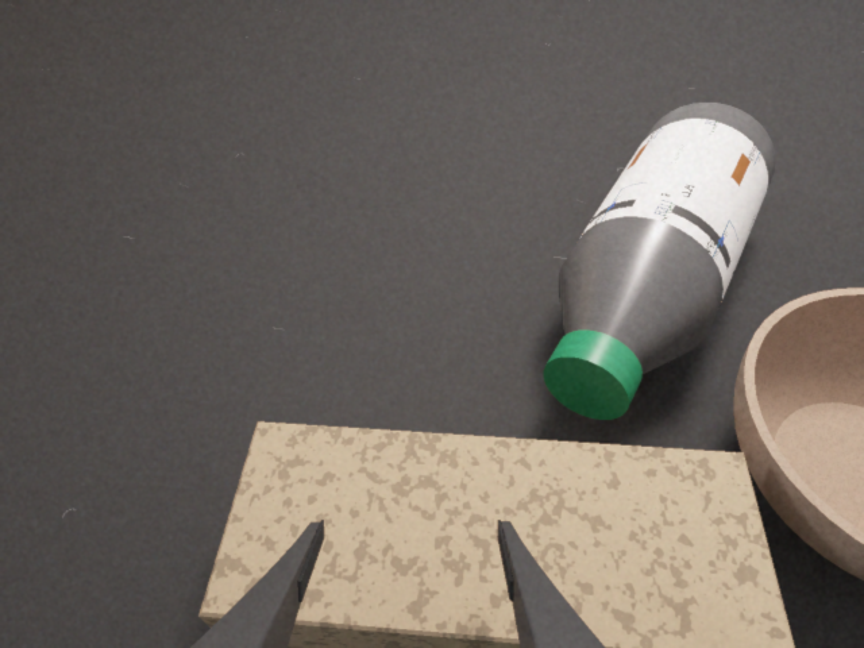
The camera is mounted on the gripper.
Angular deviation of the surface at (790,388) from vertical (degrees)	46
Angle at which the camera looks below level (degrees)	50
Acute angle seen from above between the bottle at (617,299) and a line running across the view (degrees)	59
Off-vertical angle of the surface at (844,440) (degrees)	90
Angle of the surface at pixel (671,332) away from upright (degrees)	25
